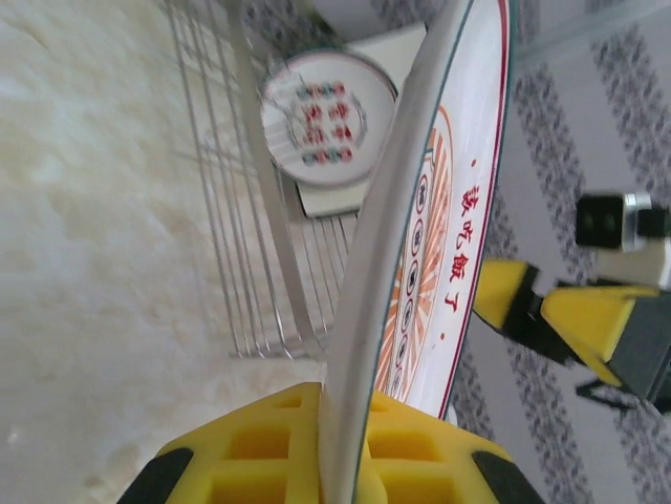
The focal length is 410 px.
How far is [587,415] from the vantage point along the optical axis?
0.702 metres

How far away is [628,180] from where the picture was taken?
0.674m

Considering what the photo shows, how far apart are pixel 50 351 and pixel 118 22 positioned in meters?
0.294

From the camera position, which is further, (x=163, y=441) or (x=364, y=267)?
(x=163, y=441)

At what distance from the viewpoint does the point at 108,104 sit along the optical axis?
0.335 m

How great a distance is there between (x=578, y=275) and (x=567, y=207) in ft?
0.393

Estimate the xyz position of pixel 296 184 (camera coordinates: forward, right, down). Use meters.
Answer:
(0.520, -0.041, -0.089)

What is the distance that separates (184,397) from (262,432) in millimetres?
283

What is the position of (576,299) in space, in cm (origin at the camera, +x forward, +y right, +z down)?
(21.6, 13.1, 2.3)

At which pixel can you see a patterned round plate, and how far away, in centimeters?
[319, 121], 51.0 centimeters

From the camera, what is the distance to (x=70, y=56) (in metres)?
0.314

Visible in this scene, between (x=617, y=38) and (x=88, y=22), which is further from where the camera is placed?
(x=617, y=38)

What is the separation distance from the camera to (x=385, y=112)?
19.94 inches

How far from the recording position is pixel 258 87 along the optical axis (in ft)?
1.661

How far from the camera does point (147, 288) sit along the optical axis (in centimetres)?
32.0

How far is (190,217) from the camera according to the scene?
1.251ft

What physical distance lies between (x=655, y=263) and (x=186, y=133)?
15.76 inches

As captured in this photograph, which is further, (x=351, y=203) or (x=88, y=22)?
(x=351, y=203)
